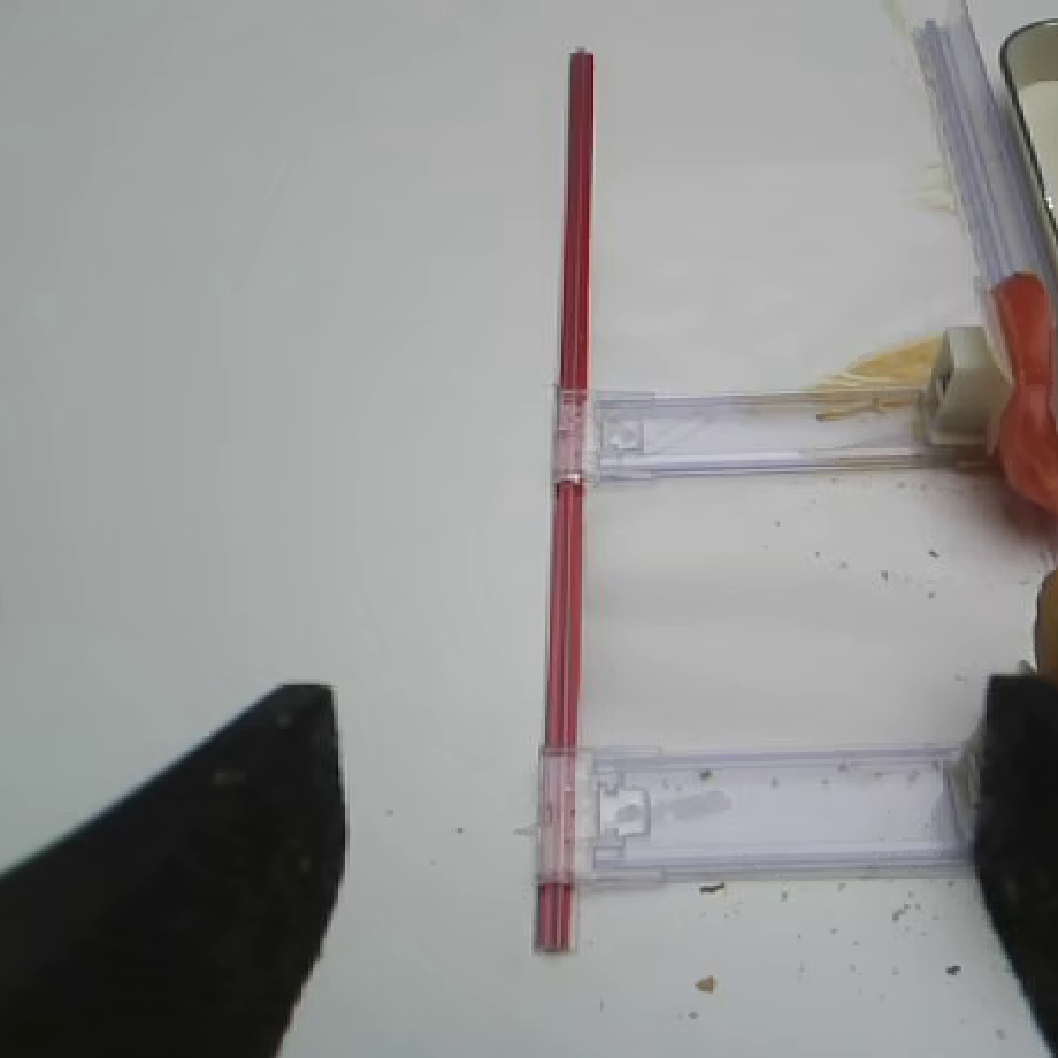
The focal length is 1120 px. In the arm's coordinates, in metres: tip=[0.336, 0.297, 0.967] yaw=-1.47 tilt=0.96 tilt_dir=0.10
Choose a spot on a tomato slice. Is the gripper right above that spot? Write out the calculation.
Tomato slice: at (1031, 454)
Going straight down, the gripper lands at: (648, 1055)
Error right in the picture ~ 0.121 m
Error up in the picture ~ 0.165 m
Picture right, in the arm's axes = (cos(yaw), sin(yaw)) = (cos(-1.47), sin(-1.47)) = (0.101, -0.995)
Picture up, in the arm's axes = (-sin(yaw), cos(yaw)) = (0.995, 0.101)
Move = error right * picture right + error up * picture up = 0.121 * (0.101, -0.995) + 0.165 * (0.995, 0.101) = (0.176, -0.104) m
Goal = tip + move = (0.336, 0.297) + (0.176, -0.104) = (0.512, 0.193) m
Distance to move = sqrt(0.176**2 + (-0.104)**2) = 0.204 m
Lined up (within 0.02 m)? 0.204 >= 0.02, so no
